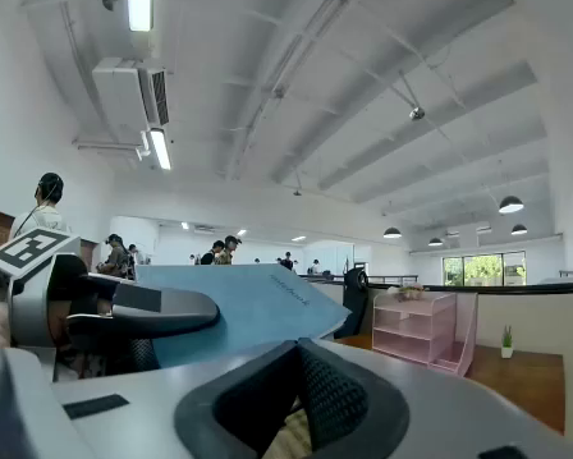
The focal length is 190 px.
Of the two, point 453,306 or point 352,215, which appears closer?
point 453,306

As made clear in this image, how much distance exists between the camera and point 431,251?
5358 millimetres

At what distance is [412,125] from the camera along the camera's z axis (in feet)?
9.727

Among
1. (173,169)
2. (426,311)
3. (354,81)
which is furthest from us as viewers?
(173,169)

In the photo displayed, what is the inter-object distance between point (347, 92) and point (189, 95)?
232.3 centimetres

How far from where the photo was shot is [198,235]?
252.38 inches

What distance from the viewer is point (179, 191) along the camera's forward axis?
4.655 metres

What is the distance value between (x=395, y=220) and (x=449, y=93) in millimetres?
4653

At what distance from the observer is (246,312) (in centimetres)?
17.0

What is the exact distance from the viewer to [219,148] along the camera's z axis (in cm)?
386.2

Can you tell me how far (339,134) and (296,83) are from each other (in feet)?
4.751

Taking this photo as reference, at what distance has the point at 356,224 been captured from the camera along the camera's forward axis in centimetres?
592.5

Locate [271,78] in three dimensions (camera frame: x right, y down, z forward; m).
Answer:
(-0.206, -1.889, 2.102)

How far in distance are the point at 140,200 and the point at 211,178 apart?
195.4 centimetres

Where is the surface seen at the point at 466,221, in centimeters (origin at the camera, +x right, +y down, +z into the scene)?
(547.3, -32.5, 454.4)

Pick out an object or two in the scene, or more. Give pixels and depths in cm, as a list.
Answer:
- organizer (422,327): 50.8 cm
- notebook (238,303): 17.7 cm

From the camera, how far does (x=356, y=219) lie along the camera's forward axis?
5.926m

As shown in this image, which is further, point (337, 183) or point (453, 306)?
point (337, 183)
